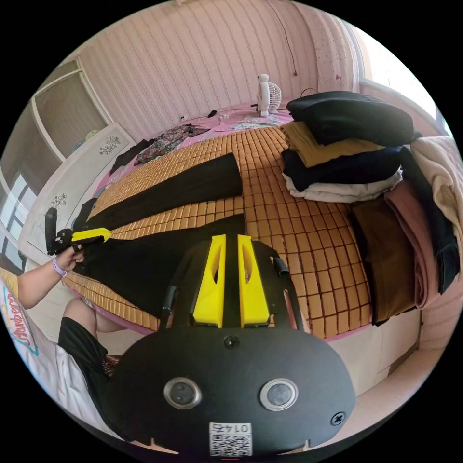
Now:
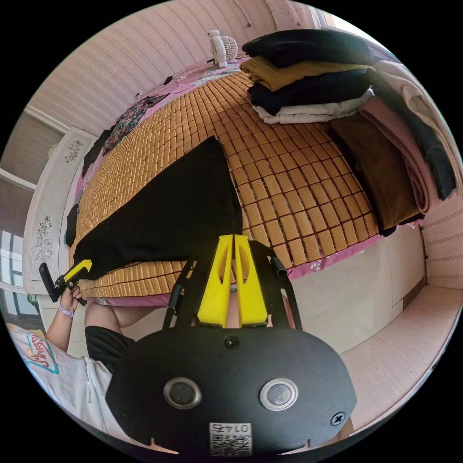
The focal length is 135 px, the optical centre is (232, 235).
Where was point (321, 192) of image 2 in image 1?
[326, 279]
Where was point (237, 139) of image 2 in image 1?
[260, 206]
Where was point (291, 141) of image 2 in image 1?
[311, 220]
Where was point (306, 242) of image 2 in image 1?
hidden
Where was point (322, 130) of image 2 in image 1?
[343, 212]
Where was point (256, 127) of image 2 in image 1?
[281, 197]
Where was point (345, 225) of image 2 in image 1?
[340, 315]
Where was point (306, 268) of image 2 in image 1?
hidden
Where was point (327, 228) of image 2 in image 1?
[322, 316]
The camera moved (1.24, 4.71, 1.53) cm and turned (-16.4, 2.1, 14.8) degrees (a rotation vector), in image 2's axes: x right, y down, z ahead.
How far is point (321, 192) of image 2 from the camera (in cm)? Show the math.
In image 1: (326, 279)
Lens distortion: too large to triangulate
Depth by eye ≈ 18.3 cm
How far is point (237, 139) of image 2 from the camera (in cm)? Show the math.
In image 1: (260, 206)
Lens distortion: too large to triangulate
Depth by eye ≈ 24.2 cm
